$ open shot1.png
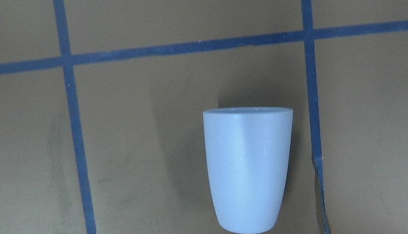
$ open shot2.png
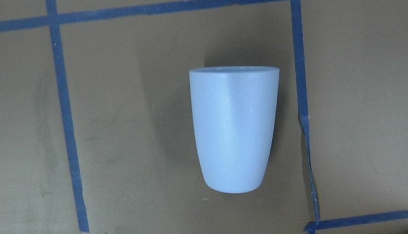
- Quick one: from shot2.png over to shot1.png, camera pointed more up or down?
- Up
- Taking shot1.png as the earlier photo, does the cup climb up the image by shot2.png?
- Yes
